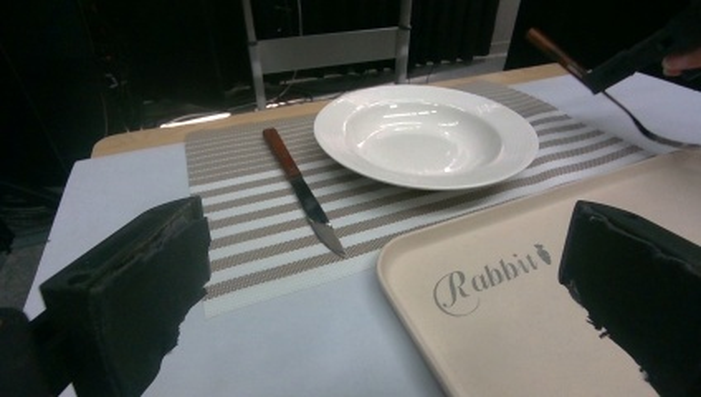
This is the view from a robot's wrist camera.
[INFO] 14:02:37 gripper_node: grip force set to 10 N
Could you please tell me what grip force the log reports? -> 10 N
Could you estimate how far the point at pixel x=301, y=191 is from the camera? Answer in a sentence. -> The point at pixel x=301, y=191 appears at a camera distance of 0.318m.
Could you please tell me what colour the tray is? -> The tray is beige.
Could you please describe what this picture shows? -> A robot's-eye view shows a table set with a striped placemat, tableware and a tray, with dark gripper fingers at the edges and another dark gripper holding a utensil at the upper right.
